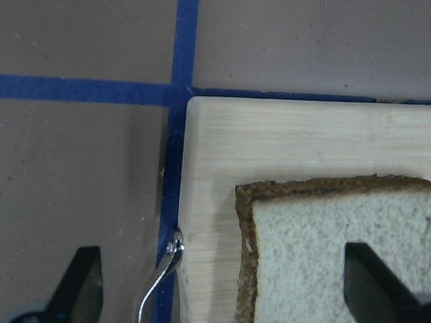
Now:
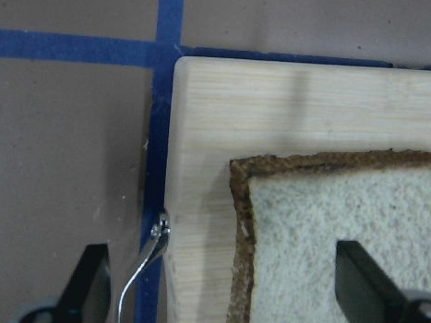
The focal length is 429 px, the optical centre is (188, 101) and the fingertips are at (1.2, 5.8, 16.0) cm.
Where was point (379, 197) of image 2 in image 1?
[365, 217]
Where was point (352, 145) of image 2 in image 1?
[341, 171]
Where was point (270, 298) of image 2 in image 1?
[272, 306]
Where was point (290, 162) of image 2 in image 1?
[287, 187]
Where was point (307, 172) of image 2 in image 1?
[302, 195]
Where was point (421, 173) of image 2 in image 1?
[401, 195]
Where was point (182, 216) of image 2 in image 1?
[194, 235]
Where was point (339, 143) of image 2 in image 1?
[329, 170]
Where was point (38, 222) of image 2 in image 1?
[69, 241]
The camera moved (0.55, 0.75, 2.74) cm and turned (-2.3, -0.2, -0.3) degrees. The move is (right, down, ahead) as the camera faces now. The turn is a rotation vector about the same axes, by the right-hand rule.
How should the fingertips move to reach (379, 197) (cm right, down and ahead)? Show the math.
Same point in image 1: (365, 217)
Lens distortion: small
Corrected for the turn = (365, 217) rotated by (2.3, 0.2, 0.3) degrees = (364, 200)
Parallax in x = 364 − 379 = -15 px
Pixels from centre = 364 − 188 = 176 px
Depth = (focal length × move right − pixels from centre × move ahead) / parallax = (429 × 0.55 − 176 × 2.74) / (-15) = (235.95 − 482.24) / (-15) = -246.29 / (-15) = 16.4 cm
Right of the camera = (x − centre x) × depth / focal length = (379 − 188) × 16.4 / 429 = 7.3 cm
Down from the camera = (y − centre y) × depth / focal length = (197 − 101) × 16.4 / 429 = 3.7 cm
Offset = (right, down, depth) − fingertips = (7.3, 3.7, 16.4) − (1.2, 5.8, 16.0) = (6.1, -2.1, 0.4) cm
Between the fingers? no
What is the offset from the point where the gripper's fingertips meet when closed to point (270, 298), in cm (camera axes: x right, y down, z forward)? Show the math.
Same point in image 1: (272, 306)
Lens distortion: small
Corrected for the turn = (272, 306) rotated by (2.3, 0.2, 0.3) degrees = (271, 286)
Parallax in y = 286 − 298 = -12 px
Pixels from centre = 286 − 101 = 185 px
Depth = (focal length × move down − pixels from centre × move ahead) / parallax = (429 × 0.75 − 185 × 2.74) / (-12) = (321.75 − 506.9) / (-12) = -185.15 / (-12) = 15.4 cm
Right of the camera = (x − centre x) × depth / focal length = (270 − 188) × 15.4 / 429 = 2.9 cm
Down from the camera = (y − centre y) × depth / focal length = (298 − 101) × 15.4 / 429 = 7.1 cm
Offset = (right, down, depth) − fingertips = (2.9, 7.1, 15.4) − (1.2, 5.8, 16.0) = (1.7, 1.3, -0.6) cm
Between the fingers? maybe
